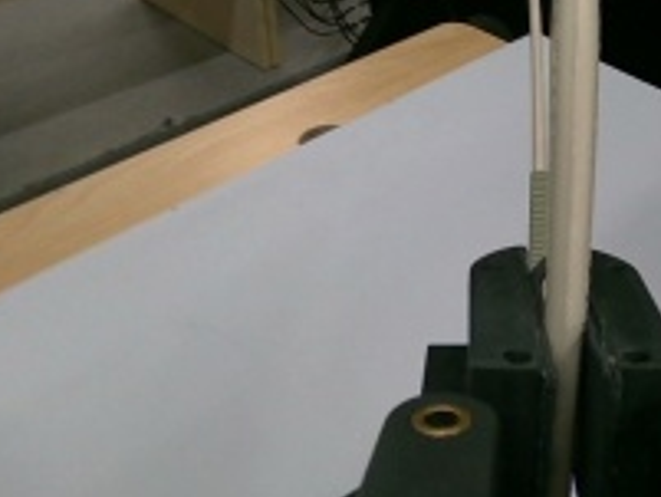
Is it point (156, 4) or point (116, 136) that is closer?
point (116, 136)

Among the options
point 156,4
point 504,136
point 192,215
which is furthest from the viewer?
point 156,4

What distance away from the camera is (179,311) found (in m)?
0.432

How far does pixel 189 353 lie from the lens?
16.06 inches

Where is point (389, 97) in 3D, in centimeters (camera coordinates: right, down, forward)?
(5.4, -13.2, 63.0)

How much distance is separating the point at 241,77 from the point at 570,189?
1.789m

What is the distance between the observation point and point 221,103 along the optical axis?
1.730 meters

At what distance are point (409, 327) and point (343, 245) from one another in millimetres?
81

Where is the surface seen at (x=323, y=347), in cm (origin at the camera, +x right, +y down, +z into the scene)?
(-0.2, 5.5, 40.4)

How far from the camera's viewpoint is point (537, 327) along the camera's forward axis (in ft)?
0.280

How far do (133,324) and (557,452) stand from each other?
367 millimetres

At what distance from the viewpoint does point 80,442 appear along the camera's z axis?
0.371 m

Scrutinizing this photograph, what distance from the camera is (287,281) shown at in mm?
445

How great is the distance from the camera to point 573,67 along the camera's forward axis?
0.260 feet

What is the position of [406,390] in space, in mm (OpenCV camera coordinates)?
(41, 75, 378)

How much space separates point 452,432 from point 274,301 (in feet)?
1.204

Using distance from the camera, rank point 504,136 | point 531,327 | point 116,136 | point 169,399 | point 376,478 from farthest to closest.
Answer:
1. point 116,136
2. point 504,136
3. point 169,399
4. point 531,327
5. point 376,478

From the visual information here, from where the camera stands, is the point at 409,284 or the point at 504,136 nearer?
the point at 409,284

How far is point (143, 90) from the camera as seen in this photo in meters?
1.777

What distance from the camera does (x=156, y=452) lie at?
36.3 centimetres

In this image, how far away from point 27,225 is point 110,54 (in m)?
1.500

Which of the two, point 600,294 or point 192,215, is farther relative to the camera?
point 192,215

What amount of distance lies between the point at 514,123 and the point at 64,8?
1.829m
